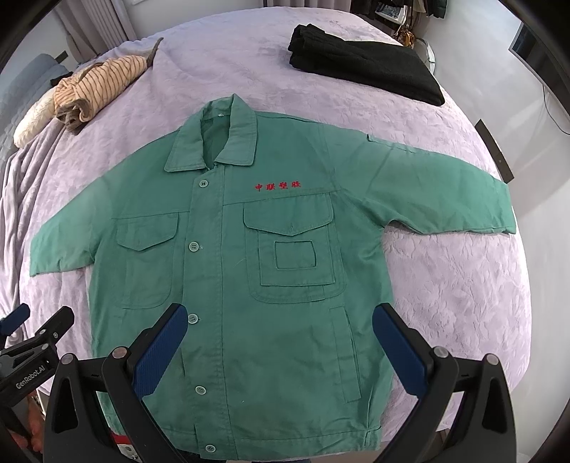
Estimate depth: the green work jacket at [232, 271]. A rough figure will do.
around 12 in
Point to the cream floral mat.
cream floral mat not visible
